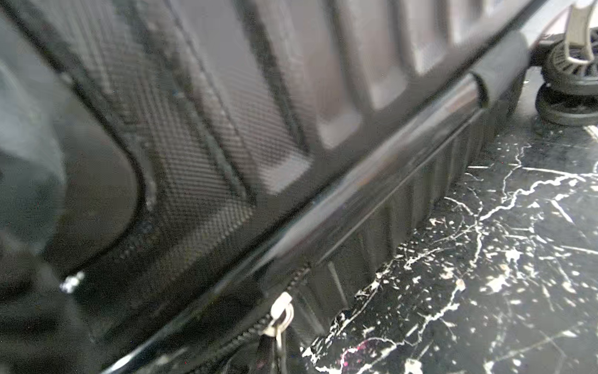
farther from lens, pixel (507, 192) or pixel (408, 305): pixel (507, 192)
3D dist pixel (430, 286) to pixel (315, 353): 3 inches
proximity winner pixel (430, 286) vs pixel (501, 184): pixel (430, 286)
d(pixel (392, 320), pixel (528, 280)): 3 inches
camera depth of pixel (315, 353): 6 inches
pixel (408, 305) distance from pixel (507, 192): 4 inches
